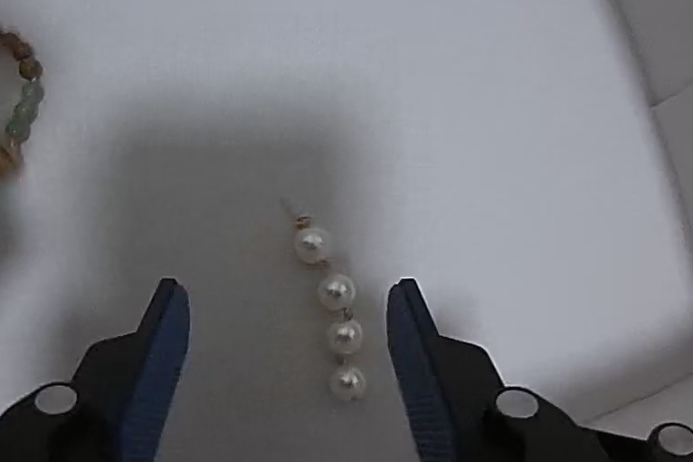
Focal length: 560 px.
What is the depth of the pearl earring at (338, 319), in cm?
18.2
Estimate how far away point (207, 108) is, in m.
0.191
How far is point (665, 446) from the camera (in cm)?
6.0
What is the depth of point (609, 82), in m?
0.195
